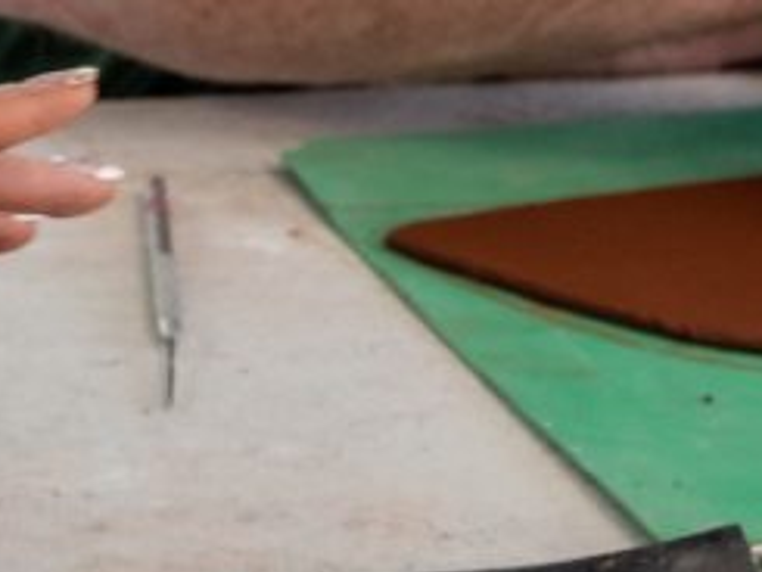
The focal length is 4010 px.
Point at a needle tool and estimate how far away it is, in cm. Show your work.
Location: (163, 281)
Edges: (153, 178), (172, 405)
Span in the image = √((172 − 153)² + (405 − 178)²) = 228 px
Physical span ≈ 7.7 cm
Depth = focal length × physical span ÷ span in the image = 4010 × 7.7 ÷ 228 = 135.4 cm
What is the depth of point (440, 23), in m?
1.452
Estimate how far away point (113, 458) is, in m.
1.258
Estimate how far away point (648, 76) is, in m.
1.541
